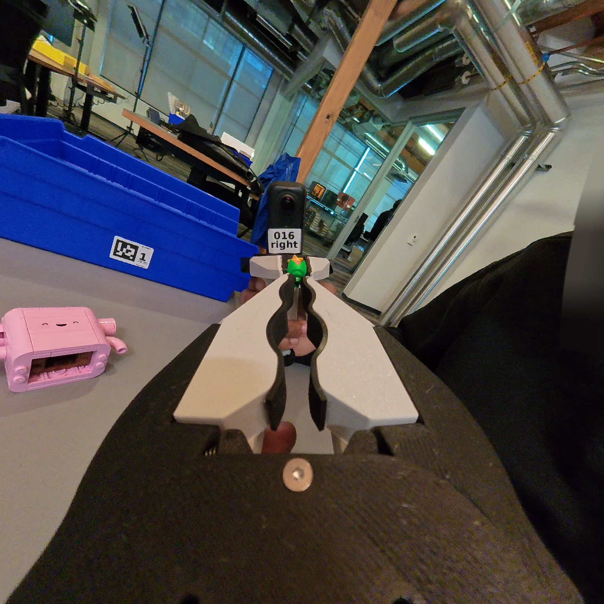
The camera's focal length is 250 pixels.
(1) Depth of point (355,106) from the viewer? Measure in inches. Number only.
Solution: 189.7
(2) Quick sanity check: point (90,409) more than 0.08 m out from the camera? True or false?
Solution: True.
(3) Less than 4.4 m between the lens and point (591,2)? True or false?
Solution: True.
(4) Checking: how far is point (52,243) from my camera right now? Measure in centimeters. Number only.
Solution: 27.5
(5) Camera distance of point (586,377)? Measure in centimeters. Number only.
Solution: 21.8
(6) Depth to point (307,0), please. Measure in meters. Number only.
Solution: 3.080
